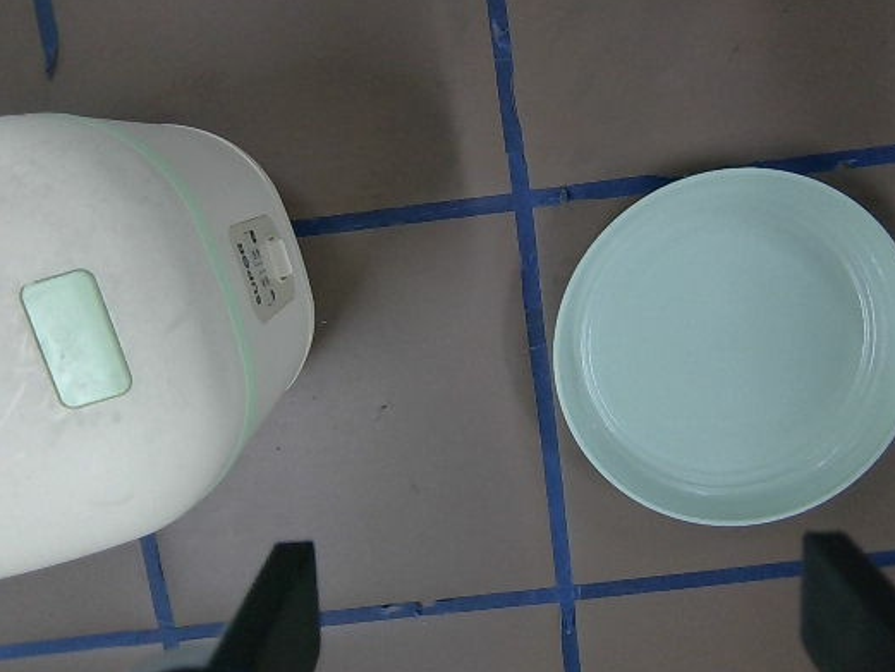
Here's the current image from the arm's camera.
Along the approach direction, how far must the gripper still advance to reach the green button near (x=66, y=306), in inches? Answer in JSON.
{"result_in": 4.5}

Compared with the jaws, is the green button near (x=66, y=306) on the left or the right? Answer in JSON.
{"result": "left"}

